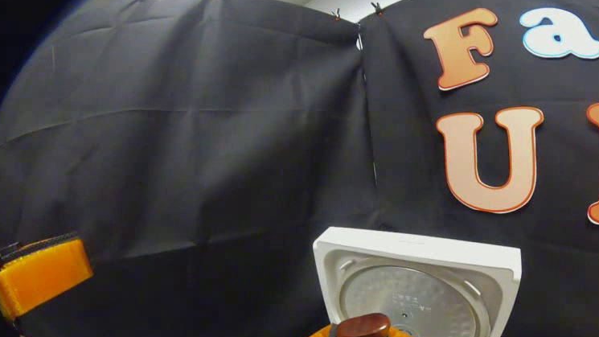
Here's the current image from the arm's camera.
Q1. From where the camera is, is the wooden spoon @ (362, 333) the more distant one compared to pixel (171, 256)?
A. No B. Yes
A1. A

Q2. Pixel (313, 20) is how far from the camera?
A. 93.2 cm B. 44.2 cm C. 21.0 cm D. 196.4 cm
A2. A

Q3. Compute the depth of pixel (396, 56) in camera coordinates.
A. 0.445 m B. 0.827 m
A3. B

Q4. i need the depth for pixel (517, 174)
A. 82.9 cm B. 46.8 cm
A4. B

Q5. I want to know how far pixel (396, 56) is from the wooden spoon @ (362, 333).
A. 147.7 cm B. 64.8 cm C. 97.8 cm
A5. C

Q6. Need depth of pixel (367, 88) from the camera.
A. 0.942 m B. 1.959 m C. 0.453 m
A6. A

